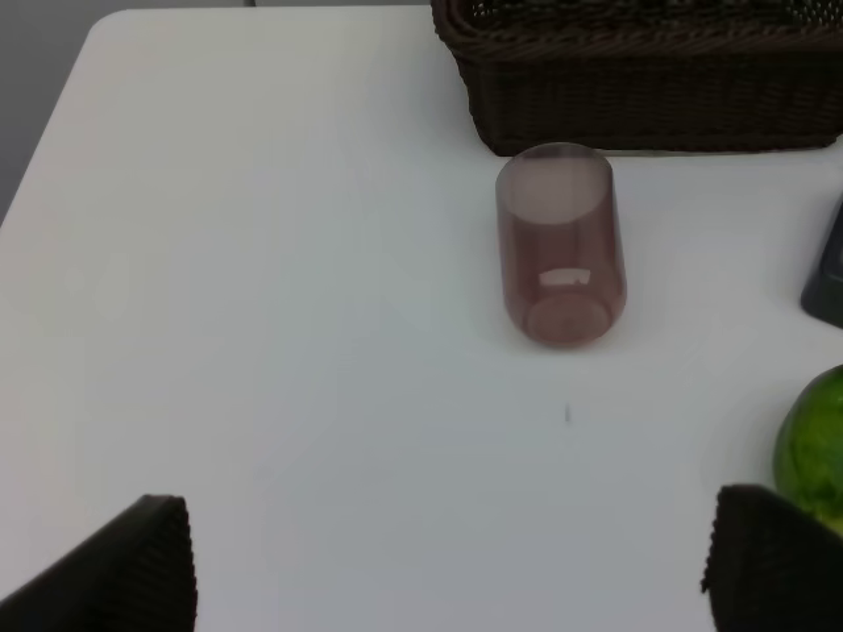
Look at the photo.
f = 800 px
Which direction, left or right, should a viewer glance to move from the cup over to the green fruit at x=815, y=449 in this picture?
1. left
2. right

2

If paper is unrolled rightward across the image from beyond both, which of the green fruit at x=815, y=449 or the cup vanishes under it second?
1. the green fruit
2. the cup

1

A scan reads the image's pixels row by row starting from the top. Which does it reach first, the green fruit at x=815, y=449 or the cup?
1. the green fruit
2. the cup

2

